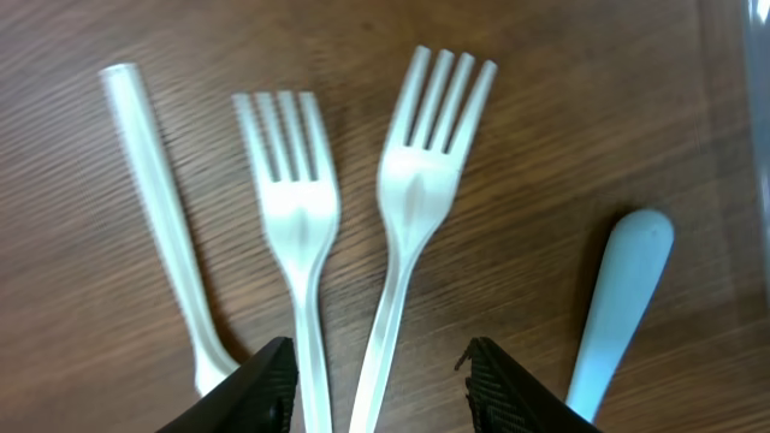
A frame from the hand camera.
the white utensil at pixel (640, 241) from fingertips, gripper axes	Right: 0.087 metres, up: 0.007 metres, forward: 0.044 metres
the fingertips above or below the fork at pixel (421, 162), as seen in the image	Below
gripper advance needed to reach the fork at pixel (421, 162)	0.053 metres
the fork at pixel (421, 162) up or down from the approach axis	Up
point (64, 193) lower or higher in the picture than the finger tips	Higher
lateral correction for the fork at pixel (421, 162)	Right
